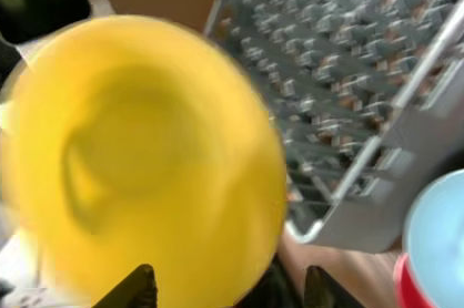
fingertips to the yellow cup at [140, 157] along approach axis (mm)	48
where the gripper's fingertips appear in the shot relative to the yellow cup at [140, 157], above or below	below
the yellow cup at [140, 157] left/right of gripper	left
